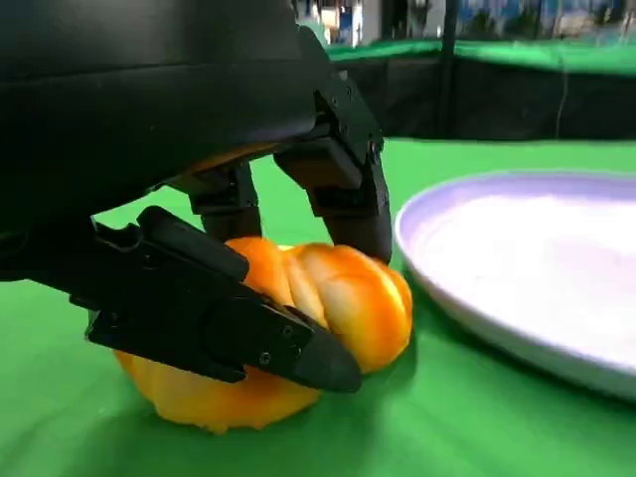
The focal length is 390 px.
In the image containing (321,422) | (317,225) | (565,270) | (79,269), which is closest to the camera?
(79,269)

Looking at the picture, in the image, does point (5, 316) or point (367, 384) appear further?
point (5, 316)

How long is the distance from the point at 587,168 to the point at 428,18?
1396mm

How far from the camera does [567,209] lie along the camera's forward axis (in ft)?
0.839

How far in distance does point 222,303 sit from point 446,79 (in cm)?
88.8

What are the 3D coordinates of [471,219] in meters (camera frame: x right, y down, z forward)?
(0.094, -0.013, 0.249)

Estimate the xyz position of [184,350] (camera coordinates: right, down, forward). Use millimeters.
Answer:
(-30, 24, 84)

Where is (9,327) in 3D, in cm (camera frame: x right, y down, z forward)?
(-14.7, 4.1, 18.1)

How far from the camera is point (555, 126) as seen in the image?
0.818 metres

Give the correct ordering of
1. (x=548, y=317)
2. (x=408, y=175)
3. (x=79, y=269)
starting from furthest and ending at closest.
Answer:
1. (x=408, y=175)
2. (x=548, y=317)
3. (x=79, y=269)

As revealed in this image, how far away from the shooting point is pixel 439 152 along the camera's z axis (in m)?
0.452

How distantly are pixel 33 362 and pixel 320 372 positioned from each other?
0.434 ft

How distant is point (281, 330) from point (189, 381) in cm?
3.8

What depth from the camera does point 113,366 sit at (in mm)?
153

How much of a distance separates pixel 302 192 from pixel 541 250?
19.6cm

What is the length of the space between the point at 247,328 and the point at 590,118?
3.073 ft

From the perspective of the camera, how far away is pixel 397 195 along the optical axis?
324mm

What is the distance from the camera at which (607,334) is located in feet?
0.494

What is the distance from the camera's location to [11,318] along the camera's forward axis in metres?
0.188

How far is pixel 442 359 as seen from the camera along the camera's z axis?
5.78 inches

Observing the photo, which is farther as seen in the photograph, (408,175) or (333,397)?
(408,175)

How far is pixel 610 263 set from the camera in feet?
0.652

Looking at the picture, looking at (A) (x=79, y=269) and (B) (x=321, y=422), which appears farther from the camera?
(B) (x=321, y=422)
